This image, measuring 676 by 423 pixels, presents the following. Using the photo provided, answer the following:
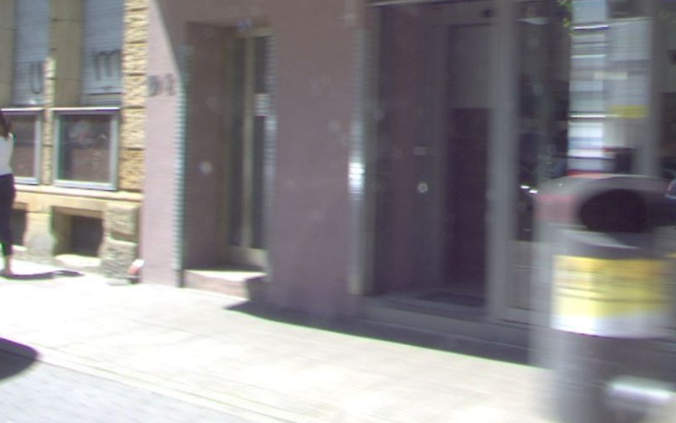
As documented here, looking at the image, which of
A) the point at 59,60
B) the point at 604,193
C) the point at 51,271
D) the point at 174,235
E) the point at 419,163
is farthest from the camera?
the point at 59,60

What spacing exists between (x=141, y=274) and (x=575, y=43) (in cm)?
479

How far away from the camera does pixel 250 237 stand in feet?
24.3

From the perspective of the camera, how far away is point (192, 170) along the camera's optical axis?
8.49m

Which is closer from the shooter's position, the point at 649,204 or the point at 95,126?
the point at 649,204

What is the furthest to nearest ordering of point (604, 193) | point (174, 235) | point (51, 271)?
point (51, 271) > point (174, 235) > point (604, 193)

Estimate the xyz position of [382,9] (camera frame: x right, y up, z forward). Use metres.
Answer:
(0.38, 1.64, 7.01)

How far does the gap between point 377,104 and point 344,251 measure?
1.22 metres

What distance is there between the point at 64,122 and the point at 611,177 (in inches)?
259

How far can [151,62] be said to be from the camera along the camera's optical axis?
8283 millimetres

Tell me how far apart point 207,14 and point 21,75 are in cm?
396

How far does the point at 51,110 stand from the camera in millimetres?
9686

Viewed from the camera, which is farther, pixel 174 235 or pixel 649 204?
pixel 174 235

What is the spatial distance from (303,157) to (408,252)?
47.4 inches

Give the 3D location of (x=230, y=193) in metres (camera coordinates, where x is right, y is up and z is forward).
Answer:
(-0.99, 0.17, 8.24)

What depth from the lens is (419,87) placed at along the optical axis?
7.11 m

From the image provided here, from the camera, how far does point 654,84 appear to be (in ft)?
32.4

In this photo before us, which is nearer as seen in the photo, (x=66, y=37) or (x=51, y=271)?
(x=51, y=271)

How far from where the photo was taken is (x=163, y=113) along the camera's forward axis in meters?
8.24

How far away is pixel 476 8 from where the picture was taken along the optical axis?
18.9ft

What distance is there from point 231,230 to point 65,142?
2.52 meters

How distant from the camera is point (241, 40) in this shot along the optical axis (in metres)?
8.06

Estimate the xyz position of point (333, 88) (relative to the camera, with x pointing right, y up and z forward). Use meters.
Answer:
(-0.03, 0.93, 6.65)
